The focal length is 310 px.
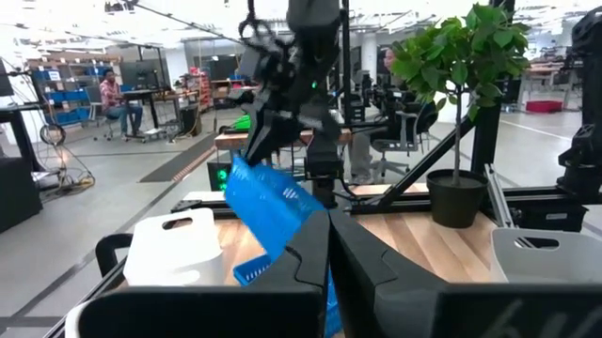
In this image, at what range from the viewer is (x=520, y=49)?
51.5 centimetres

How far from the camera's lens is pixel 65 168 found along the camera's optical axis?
11.753 feet

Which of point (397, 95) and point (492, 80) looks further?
point (397, 95)

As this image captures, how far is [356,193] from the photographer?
770 millimetres

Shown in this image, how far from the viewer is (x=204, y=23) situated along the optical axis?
4723 mm

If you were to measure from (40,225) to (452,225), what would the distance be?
3.255 m

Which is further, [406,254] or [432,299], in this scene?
[406,254]

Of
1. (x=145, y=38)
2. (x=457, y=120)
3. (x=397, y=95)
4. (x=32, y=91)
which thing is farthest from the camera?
(x=145, y=38)

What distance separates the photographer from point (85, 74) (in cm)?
475.2

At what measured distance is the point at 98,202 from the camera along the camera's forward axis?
3.002 metres

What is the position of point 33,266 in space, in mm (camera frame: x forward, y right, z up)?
(2043, -1827, -642)

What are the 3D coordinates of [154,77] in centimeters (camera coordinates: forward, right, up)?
(484.6, -237.3, 151.0)

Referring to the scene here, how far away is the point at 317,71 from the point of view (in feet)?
1.230

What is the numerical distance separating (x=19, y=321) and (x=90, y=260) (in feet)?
1.697

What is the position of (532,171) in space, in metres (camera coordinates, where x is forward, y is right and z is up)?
(2.852, 2.173, 0.003)

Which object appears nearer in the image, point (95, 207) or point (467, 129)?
point (467, 129)

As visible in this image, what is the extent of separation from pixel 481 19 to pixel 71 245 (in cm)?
281.2

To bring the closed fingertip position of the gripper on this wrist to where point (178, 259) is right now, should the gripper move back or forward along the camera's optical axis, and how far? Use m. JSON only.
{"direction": "forward", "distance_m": 0.353}

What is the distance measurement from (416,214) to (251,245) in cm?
38.4

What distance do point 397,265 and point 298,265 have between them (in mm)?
21

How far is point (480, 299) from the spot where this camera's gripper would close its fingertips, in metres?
0.075

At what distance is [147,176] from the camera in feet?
11.916

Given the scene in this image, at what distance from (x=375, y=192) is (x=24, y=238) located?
2.935 m

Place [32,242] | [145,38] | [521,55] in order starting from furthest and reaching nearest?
[145,38], [32,242], [521,55]

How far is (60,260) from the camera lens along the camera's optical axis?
2087 millimetres

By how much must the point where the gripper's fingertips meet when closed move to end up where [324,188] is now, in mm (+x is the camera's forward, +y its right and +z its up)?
(613, 42, -20)

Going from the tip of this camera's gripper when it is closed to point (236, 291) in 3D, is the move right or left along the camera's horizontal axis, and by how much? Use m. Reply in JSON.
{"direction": "left", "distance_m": 0.018}
